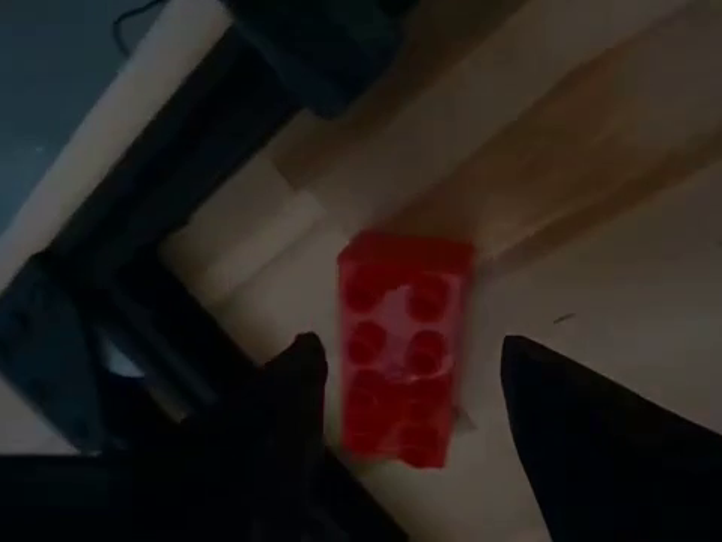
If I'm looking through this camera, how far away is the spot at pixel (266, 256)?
about 14.6 centimetres
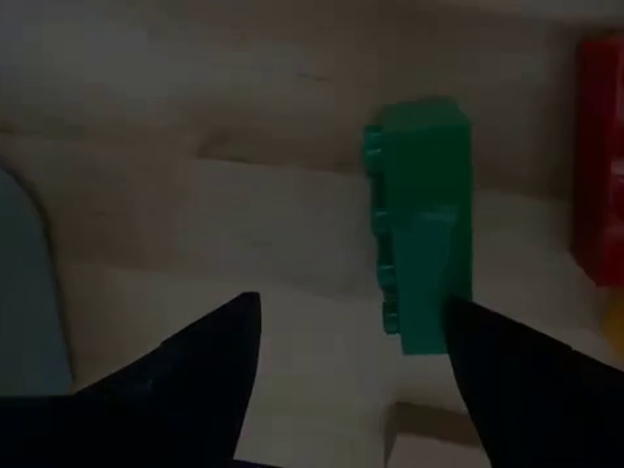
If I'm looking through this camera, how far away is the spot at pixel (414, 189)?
about 10.1 centimetres
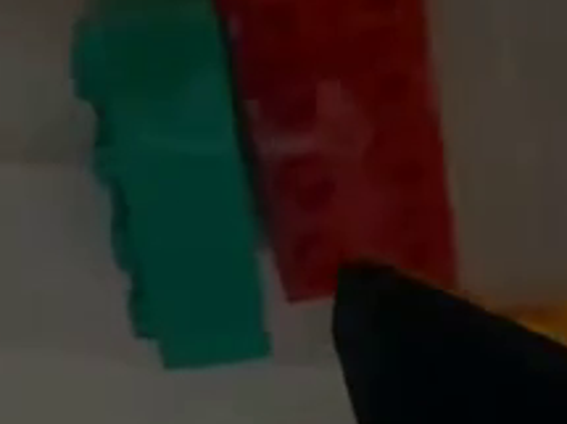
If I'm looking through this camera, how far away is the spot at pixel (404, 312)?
about 9.4 centimetres
